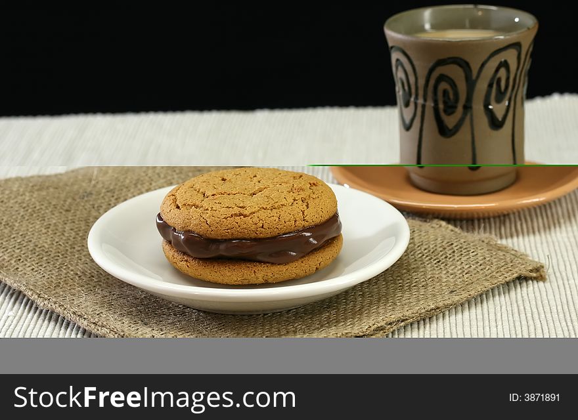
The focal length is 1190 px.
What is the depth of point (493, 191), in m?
0.662
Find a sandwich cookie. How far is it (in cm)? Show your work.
Position in the image: (249, 226)
Edge pixels: (157, 228), (340, 224)
Size in the image = √((340 - 157)² + (228 - 224)²) = 183 px
Actual size ≈ 7.9 cm
Distance = focal length × actual size / size in the image = 1190 × 7.9 / 183 = 51.4 cm
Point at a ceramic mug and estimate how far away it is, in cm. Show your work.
Position in the image: (462, 94)
Edge pixels: (460, 6), (463, 193)
Size in the image = √((463 - 460)² + (193 - 6)²) = 187 px
Actual size ≈ 10.3 cm
Distance = focal length × actual size / size in the image = 1190 × 10.3 / 187 = 65.5 cm
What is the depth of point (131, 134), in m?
0.857
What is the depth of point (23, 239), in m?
0.586
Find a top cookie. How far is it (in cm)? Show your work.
Position in the image: (248, 204)
Edge pixels: (160, 208), (336, 200)
Size in the image = √((336 - 160)² + (208 - 200)²) = 176 px
Actual size ≈ 7.7 cm
Distance = focal length × actual size / size in the image = 1190 × 7.7 / 176 = 52.1 cm
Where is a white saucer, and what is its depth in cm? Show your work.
Position in the image: (156, 276)
Edge pixels: (93, 258), (406, 247)
Size in the image = √((406 - 93)² + (258 - 247)²) = 313 px
Actual size ≈ 14.1 cm
Distance = focal length × actual size / size in the image = 1190 × 14.1 / 313 = 53.6 cm
